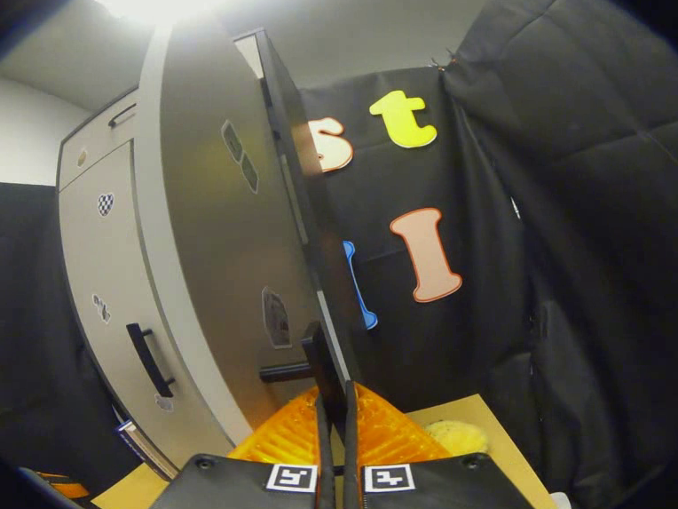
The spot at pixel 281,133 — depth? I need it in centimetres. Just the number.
31.9
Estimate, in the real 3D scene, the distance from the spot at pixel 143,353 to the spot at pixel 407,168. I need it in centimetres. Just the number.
88.9
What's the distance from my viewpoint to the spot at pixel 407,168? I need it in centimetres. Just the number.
86.9
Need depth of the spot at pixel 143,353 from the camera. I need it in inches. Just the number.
13.1
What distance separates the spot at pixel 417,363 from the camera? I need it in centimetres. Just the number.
85.6
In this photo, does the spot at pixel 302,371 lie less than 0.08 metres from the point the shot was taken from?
Nope
